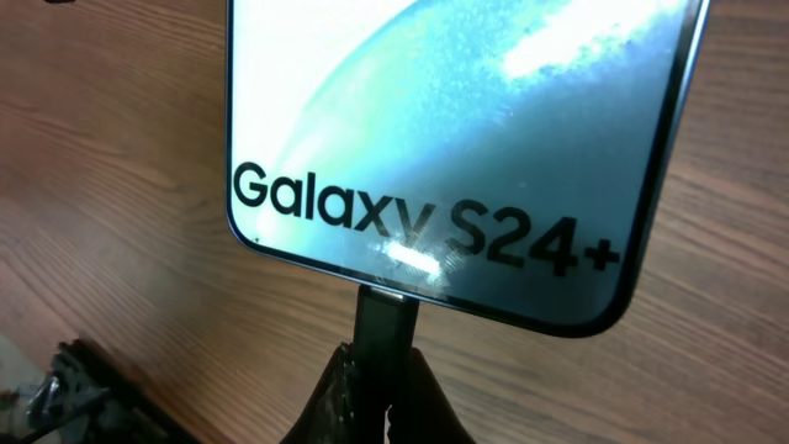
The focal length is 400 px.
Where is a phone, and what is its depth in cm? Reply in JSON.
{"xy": [453, 125], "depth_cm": 6.2}
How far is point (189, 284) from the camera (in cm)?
38.3
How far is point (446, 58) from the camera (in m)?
0.06
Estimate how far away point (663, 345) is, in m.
0.25
